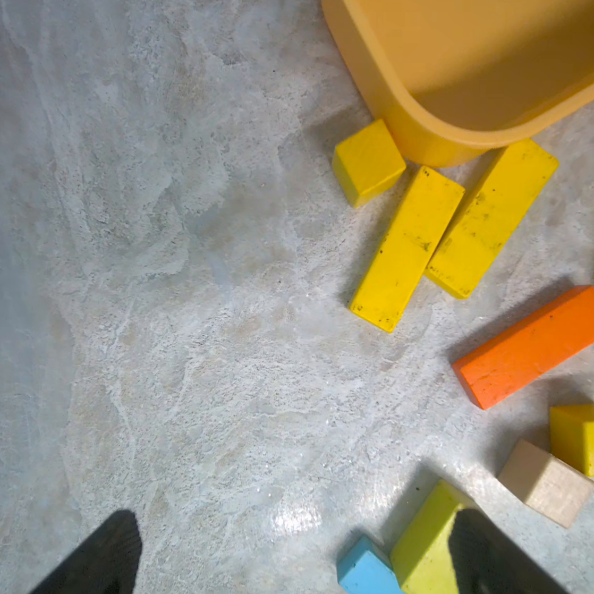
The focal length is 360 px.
Question: In the gripper frame, how far must I translate up or down so I'm aligned with the orange-yellow tub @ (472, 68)?
Answer: Up by 0.116 m

Question: Fingertips: closer than 0.1 m to the orange block @ (568, 325)?
Answer: No

Question: What's the along-axis gap between the gripper tips and the orange-yellow tub?
Answer: 0.194 m

Question: Is the orange-yellow tub left or right of the robot hand?
Answer: Right

